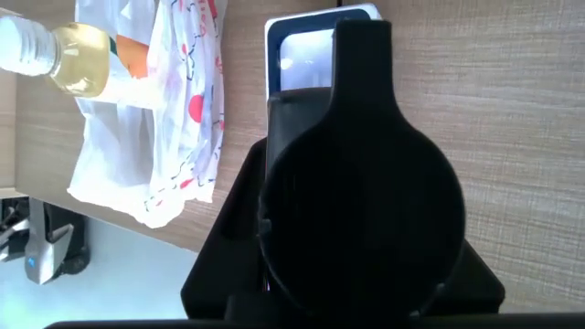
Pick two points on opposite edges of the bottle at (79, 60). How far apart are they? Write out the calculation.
True size ≈ 6.1 cm
Endpoints: (73, 95), (87, 25)
Size in the image = √((87 - 73)² + (95 - 25)²) = 71 px
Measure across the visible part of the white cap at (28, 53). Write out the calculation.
True size ≈ 3.9 cm
Endpoints: (28, 20), (28, 74)
Size in the image = 74 - 20 = 54 px
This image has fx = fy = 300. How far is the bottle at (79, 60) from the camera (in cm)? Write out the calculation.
Distance = focal length × true size / size in the image = 300 × 6.1 / 71 = 25.8 cm
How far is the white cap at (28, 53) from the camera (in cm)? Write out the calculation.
Distance = focal length × true size / size in the image = 300 × 3.9 / 54 = 21.7 cm
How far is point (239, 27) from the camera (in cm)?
35.9
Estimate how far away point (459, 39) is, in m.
0.259
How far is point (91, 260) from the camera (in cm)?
165.3
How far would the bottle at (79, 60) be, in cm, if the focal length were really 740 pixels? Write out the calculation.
Distance = focal length × true size / size in the image = 740 × 6.1 / 71 = 63.6 cm
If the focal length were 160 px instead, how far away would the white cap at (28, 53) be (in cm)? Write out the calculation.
Distance = focal length × true size / size in the image = 160 × 3.9 / 54 = 11.6 cm
